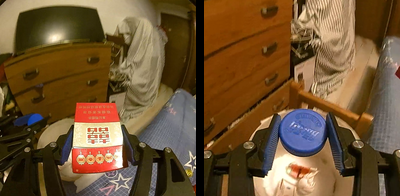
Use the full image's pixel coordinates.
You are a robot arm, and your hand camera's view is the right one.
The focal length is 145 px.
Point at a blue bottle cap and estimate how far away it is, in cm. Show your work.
Location: (302, 135)
Edge pixels: (278, 133), (327, 133)
Size in the image = 327 - 278 = 49 px
Actual size ≈ 3.5 cm
Depth = focal length · actual size / size in the image = 145 · 3.5 / 49 = 10.4 cm
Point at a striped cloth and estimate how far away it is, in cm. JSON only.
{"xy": [326, 21], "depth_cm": 105.6}
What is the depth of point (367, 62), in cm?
159.8
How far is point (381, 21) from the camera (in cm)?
202.1
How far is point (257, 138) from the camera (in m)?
0.083
